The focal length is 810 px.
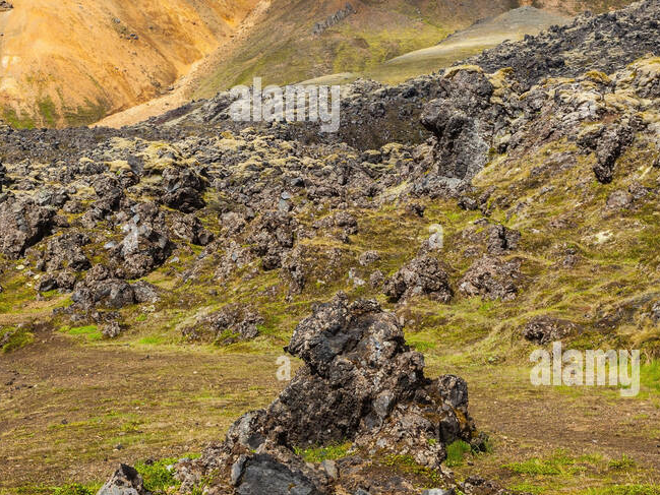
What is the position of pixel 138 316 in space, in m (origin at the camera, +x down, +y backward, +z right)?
(6.39, -76.33, -17.95)

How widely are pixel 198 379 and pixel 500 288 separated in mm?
23087

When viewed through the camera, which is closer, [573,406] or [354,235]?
[573,406]

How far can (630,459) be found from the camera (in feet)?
91.1

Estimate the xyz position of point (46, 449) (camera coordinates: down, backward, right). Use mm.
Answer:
(7911, -32530, -11207)

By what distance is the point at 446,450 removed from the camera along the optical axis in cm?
2796

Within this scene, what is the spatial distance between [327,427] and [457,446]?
4.47 meters

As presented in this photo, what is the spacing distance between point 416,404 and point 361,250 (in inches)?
1676

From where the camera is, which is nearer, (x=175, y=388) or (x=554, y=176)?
(x=175, y=388)

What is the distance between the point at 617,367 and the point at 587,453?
53.0 ft

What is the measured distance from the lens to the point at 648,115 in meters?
73.8

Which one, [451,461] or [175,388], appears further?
[175,388]

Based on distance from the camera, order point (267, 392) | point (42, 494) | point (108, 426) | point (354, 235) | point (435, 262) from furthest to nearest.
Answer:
point (354, 235) > point (435, 262) > point (267, 392) > point (108, 426) > point (42, 494)

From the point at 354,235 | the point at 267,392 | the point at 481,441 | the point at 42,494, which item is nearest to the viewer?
the point at 42,494

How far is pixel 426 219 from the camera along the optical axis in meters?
78.6

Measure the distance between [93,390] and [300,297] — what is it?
905 inches

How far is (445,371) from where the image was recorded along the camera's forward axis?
4855 centimetres

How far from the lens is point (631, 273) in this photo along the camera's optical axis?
55719 mm

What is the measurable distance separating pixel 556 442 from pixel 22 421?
2568cm

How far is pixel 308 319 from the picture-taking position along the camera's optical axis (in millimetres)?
33827

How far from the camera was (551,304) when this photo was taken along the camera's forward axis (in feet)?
180

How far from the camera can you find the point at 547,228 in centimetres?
6723

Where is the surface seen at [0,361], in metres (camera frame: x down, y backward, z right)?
(9.02, -64.82, -26.31)
